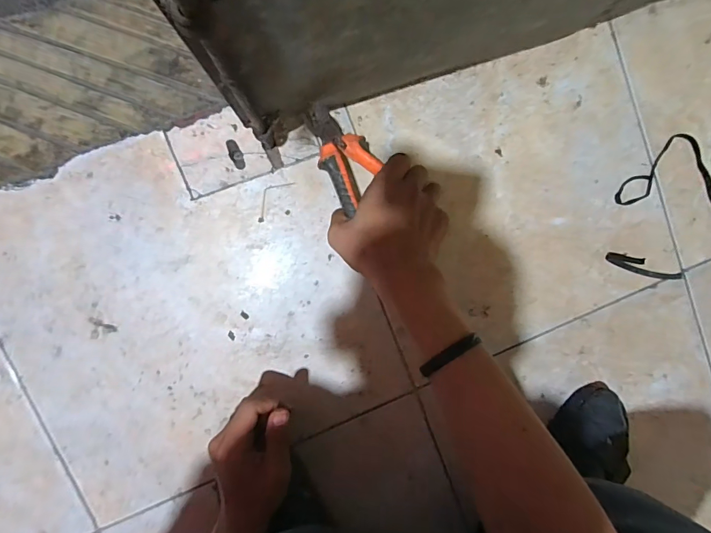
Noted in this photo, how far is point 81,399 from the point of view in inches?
18.79

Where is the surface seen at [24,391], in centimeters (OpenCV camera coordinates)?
(-36.2, 13.8, 47.2)

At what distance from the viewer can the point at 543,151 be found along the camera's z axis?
489 mm

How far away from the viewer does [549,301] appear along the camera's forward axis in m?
0.51

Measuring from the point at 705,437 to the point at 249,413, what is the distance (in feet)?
2.06

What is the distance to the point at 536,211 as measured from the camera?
0.50 m

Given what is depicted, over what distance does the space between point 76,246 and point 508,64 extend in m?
0.54

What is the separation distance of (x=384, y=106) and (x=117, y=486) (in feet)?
1.77

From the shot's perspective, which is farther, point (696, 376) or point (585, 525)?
point (696, 376)

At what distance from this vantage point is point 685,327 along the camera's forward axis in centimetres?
53.0

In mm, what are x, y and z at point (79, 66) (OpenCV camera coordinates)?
(-316, -232, 490)

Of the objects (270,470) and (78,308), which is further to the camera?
(78,308)

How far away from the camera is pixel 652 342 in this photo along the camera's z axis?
0.53 metres

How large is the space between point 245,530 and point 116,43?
567mm

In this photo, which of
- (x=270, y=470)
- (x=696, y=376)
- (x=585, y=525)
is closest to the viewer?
(x=585, y=525)

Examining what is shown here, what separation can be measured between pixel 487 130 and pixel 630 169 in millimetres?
203

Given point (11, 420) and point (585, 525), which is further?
point (11, 420)

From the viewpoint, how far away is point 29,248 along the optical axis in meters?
0.46

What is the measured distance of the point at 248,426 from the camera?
402 millimetres

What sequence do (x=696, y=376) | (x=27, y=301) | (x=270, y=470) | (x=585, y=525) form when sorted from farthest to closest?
(x=696, y=376), (x=27, y=301), (x=270, y=470), (x=585, y=525)

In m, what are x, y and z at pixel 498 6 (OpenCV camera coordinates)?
(0.114, -0.207, 0.314)

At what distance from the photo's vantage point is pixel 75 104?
1.562ft

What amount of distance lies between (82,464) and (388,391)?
1.182 feet
